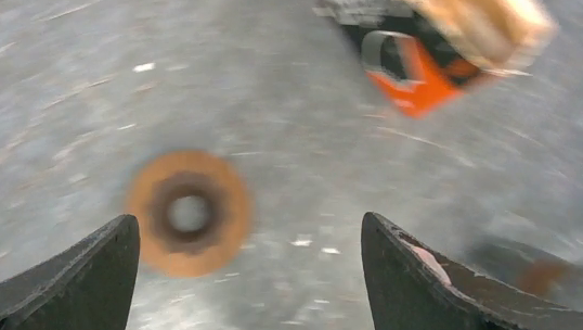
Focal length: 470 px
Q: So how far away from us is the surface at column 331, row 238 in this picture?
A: Roughly 0.402 metres from the viewpoint.
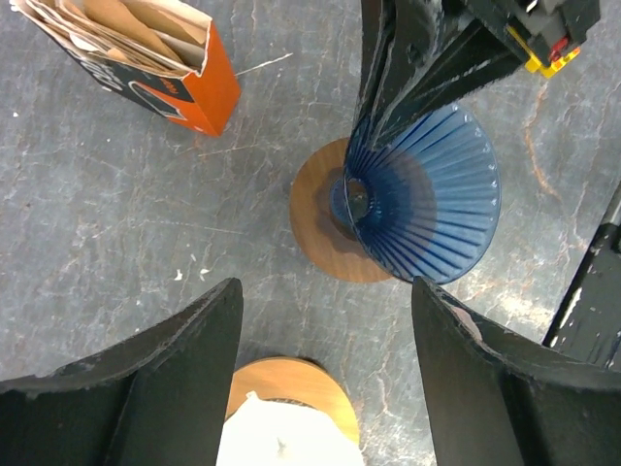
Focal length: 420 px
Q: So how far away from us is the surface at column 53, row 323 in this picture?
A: Roughly 0.414 metres from the viewpoint.
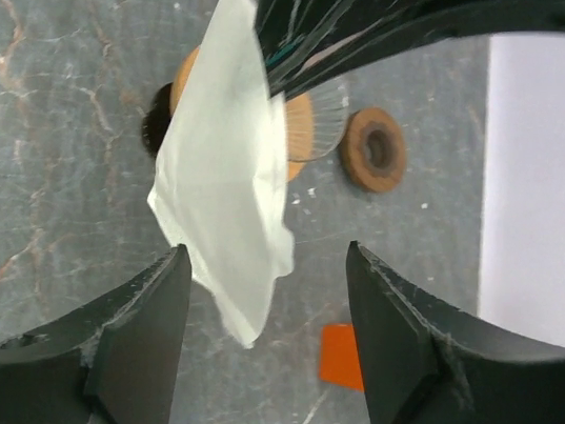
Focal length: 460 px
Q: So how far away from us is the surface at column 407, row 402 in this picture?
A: Roughly 0.084 metres from the viewpoint.
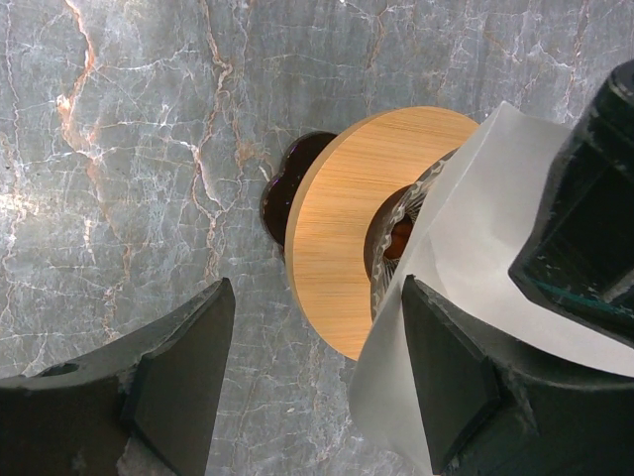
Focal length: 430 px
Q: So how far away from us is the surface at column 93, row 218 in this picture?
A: Roughly 0.228 metres from the viewpoint.
